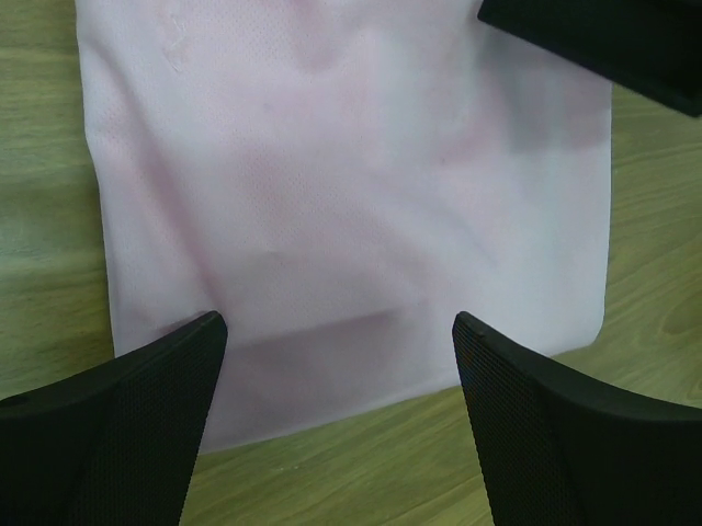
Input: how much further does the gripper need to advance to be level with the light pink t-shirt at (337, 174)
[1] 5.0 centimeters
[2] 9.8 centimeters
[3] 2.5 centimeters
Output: [1]
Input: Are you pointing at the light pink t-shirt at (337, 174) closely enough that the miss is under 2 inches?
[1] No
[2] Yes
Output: [2]
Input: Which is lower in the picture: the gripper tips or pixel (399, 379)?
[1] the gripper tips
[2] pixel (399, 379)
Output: [2]
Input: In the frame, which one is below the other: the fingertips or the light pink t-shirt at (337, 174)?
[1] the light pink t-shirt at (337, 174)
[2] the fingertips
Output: [2]
